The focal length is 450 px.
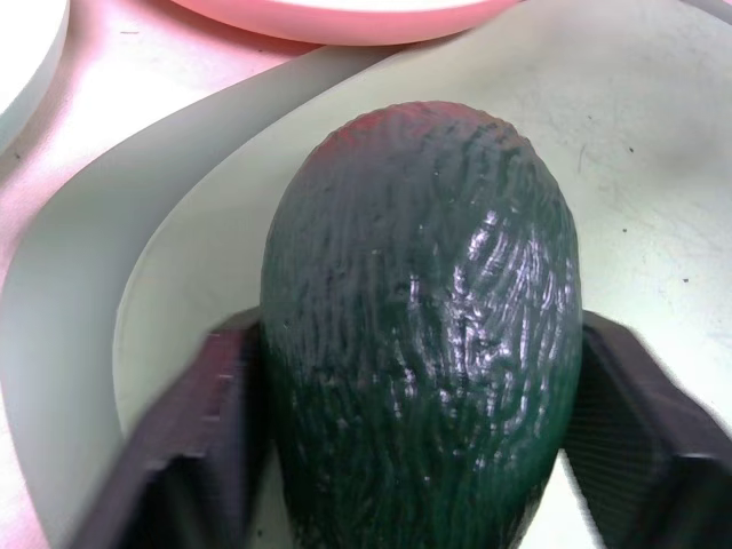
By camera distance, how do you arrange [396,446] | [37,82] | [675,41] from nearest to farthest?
[396,446]
[37,82]
[675,41]

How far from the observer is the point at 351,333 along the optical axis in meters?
0.06

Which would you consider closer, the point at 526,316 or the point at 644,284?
the point at 526,316

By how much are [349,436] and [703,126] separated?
18.5cm

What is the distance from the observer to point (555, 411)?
0.07m

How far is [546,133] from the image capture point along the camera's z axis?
0.15 meters

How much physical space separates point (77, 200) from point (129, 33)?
67mm

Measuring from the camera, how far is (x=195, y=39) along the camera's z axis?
0.481 ft

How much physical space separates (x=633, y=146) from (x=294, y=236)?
5.53 inches

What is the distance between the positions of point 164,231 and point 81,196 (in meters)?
0.03

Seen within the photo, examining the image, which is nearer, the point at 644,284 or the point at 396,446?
the point at 396,446

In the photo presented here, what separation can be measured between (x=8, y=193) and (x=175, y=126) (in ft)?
0.15

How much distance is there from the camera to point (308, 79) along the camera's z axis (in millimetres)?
144

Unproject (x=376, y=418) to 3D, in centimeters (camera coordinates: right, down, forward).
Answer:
(0.2, 1.9, 6.1)

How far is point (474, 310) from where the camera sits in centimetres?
6.3

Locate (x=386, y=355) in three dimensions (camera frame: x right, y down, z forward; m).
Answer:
(0.003, 0.011, 0.061)

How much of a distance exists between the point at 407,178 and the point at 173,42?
0.12 metres

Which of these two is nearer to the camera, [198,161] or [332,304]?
[332,304]

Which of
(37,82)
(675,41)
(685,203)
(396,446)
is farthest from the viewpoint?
(675,41)

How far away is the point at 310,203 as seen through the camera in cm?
7.2

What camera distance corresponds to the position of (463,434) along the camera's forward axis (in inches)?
2.37

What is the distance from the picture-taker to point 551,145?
14.9cm

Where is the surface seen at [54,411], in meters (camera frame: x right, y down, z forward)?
(-0.063, 0.027, 0.090)
